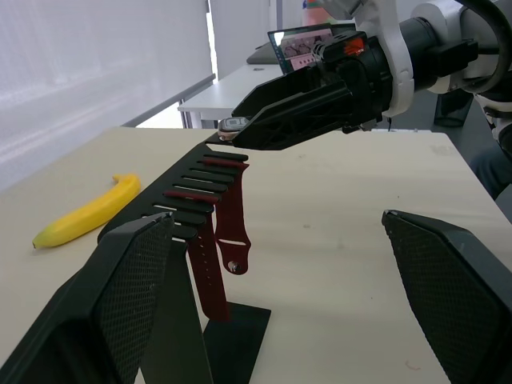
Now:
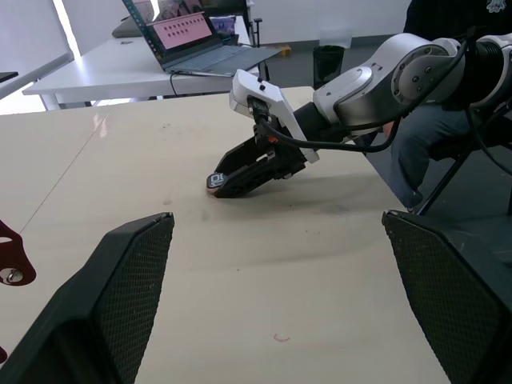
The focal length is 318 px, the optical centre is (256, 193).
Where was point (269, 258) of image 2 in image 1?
[402, 295]
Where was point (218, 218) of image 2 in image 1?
[353, 249]
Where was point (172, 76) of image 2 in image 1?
hidden
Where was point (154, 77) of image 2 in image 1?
hidden
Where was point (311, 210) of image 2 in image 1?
hidden
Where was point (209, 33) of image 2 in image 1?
hidden
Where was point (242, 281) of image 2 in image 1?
[377, 309]
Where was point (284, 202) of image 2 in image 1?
hidden
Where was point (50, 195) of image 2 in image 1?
hidden
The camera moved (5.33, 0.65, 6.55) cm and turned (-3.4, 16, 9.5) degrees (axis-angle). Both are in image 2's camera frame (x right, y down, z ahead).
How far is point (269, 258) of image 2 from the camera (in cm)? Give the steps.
Match in image 1: (402, 295)
Lens distortion: small
Corrected for the turn = (402, 295) rotated by (3.4, -16, -9.5) degrees = (315, 251)
Disparity in x = 315 - 269 = 46 px
Pixels from centre = 315 - 256 = 59 px
Depth = (focal length · move right - pixels from centre · move ahead) / disparity = (318 · 5.33 - 59 · 6.55) / 46 = (1694.94 - 386.45) / 46 = 1308.49 / 46 = 28.4 cm
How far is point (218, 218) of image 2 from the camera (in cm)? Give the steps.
Match in image 1: (353, 249)
Lens distortion: small
Corrected for the turn = (353, 249) rotated by (3.4, -16, -9.5) degrees = (267, 219)
Disparity in x = 267 - 218 = 49 px
Pixels from centre = 267 - 256 = 11 px
Depth = (focal length · move right - pixels from centre · move ahead) / disparity = (318 · 5.33 - 11 · 6.55) / 49 = (1694.94 - 72.05) / 49 = 1622.89 / 49 = 33.1 cm
